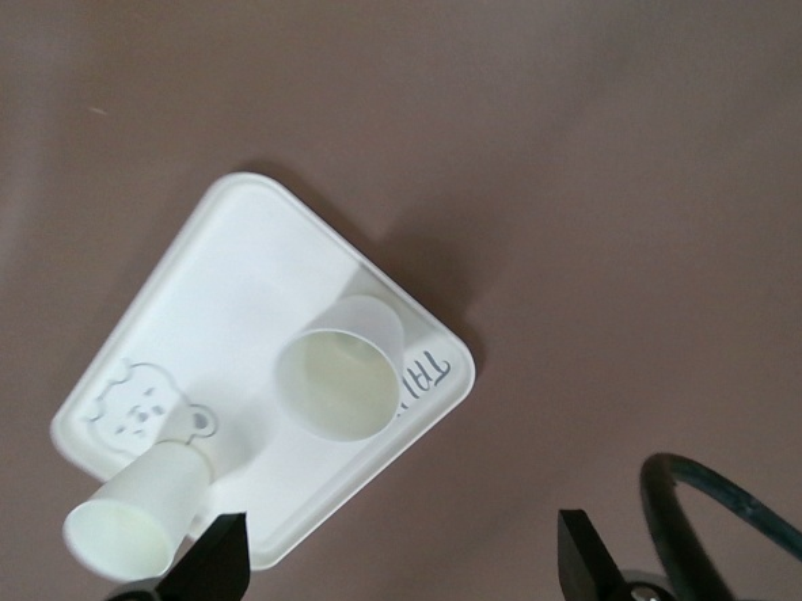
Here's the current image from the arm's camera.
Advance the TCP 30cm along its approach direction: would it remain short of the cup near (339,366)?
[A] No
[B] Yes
A

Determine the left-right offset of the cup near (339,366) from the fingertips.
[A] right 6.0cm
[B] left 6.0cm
B

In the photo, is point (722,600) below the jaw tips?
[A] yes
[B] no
A

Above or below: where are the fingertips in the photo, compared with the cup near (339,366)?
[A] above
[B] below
B

